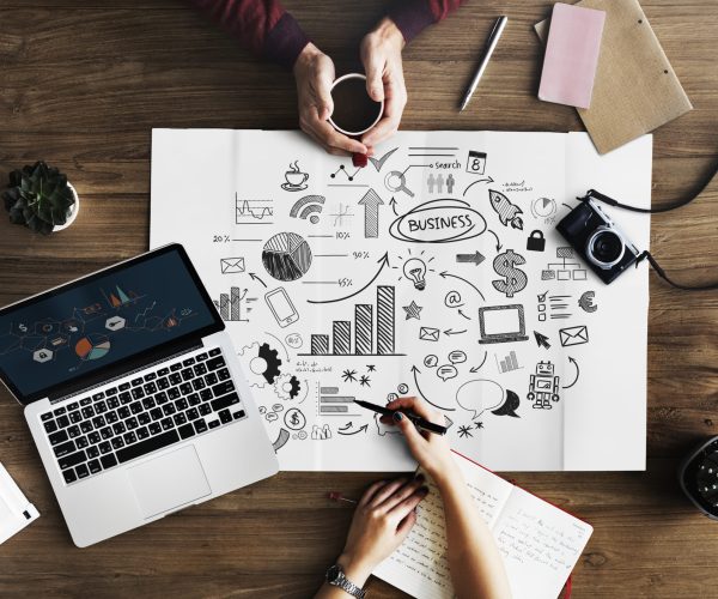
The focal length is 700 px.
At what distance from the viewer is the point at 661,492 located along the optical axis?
1.09m

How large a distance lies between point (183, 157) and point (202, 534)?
587 millimetres

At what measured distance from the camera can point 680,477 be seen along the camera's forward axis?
42.2 inches

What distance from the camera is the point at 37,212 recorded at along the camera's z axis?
103 cm

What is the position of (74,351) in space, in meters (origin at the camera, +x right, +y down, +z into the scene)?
(-0.43, 0.08, 1.06)

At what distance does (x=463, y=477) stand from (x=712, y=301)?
0.48 m

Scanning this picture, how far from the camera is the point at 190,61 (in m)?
1.10

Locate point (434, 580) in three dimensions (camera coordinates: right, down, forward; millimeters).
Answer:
(117, 430, 1073)

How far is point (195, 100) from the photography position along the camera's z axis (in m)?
1.09

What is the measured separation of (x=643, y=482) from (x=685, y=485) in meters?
0.06

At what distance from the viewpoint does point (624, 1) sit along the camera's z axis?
1.08 m

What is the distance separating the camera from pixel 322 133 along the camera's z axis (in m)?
1.05

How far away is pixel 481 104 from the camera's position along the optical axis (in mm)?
1093

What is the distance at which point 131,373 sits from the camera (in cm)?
107

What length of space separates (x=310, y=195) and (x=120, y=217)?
300 mm

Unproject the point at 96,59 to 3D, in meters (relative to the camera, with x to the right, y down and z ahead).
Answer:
(-0.41, -0.38, 1.09)

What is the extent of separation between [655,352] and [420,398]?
1.23 feet

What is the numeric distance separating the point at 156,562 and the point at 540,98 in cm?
94
